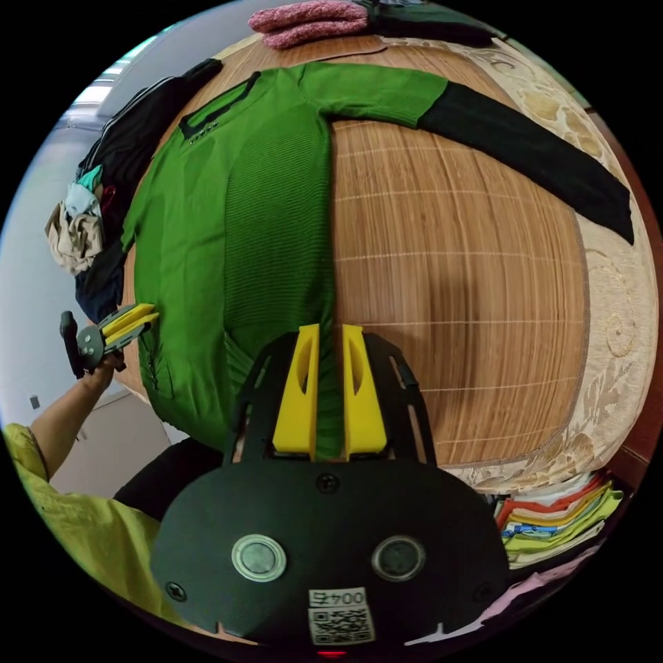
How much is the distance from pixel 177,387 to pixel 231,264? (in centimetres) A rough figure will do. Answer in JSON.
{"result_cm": 31}
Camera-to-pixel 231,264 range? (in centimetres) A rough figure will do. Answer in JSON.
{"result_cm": 25}
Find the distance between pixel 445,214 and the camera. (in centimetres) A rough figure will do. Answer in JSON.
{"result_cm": 17}
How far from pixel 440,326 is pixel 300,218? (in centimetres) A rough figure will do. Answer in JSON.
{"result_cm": 20}
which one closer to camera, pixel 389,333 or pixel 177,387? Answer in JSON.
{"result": "pixel 389,333"}
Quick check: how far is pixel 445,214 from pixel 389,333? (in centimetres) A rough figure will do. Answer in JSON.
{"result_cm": 15}
